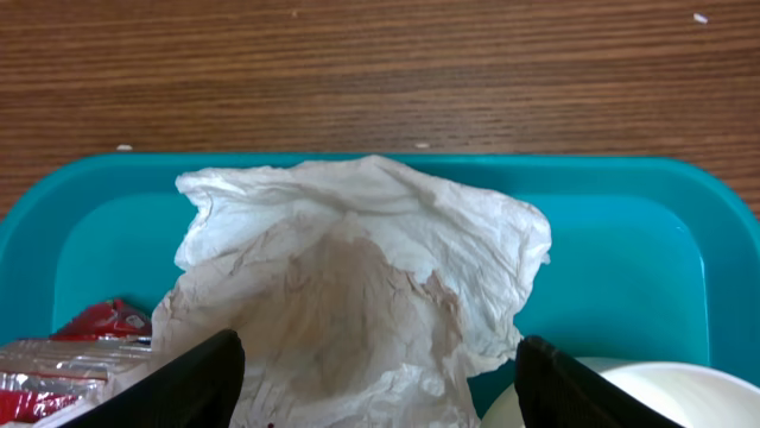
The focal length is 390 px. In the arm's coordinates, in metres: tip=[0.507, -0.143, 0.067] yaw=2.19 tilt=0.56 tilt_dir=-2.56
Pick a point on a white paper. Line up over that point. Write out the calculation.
White paper: at (362, 262)
Spot straight below the gripper: (375, 327)
Gap right in the picture ≈ -0.004 m
Gap up in the picture ≈ 0.022 m
Picture right, in the arm's axes = (cos(yaw), sin(yaw)) = (cos(2.19), sin(2.19)) = (-0.580, 0.814)
Picture up, in the arm's axes = (-sin(yaw), cos(yaw)) = (-0.814, -0.580)
Move = gap right · picture right + gap up · picture up = -0.004 · (-0.580, 0.814) + 0.022 · (-0.814, -0.580) = (-0.016, -0.016) m
Goal = tip + move = (0.507, -0.143) + (-0.016, -0.016) = (0.491, -0.159) m
Length of the move = √((-0.016)² + (-0.016)²) = 0.023 m
Lined up before the move (within 0.02 m)? 0.023 ≥ 0.02, so no
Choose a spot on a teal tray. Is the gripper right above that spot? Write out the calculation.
Teal tray: at (647, 289)
Spot straight below the gripper: (375, 327)
Gap right in the picture ≈ 0.116 m
Gap up in the picture ≈ 0.011 m
Picture right, in the arm's axes = (cos(yaw), sin(yaw)) = (cos(2.19), sin(2.19)) = (-0.580, 0.814)
Picture up, in the arm's axes = (-sin(yaw), cos(yaw)) = (-0.814, -0.580)
Move = gap right · picture right + gap up · picture up = 0.116 · (-0.580, 0.814) + 0.011 · (-0.814, -0.580) = (-0.076, 0.088) m
Goal = tip + move = (0.507, -0.143) + (-0.076, 0.088) = (0.431, -0.055) m
Length of the move = √((-0.076)² + 0.088²) = 0.116 m
Lined up (within 0.02 m)? 0.116 ≥ 0.02, so no
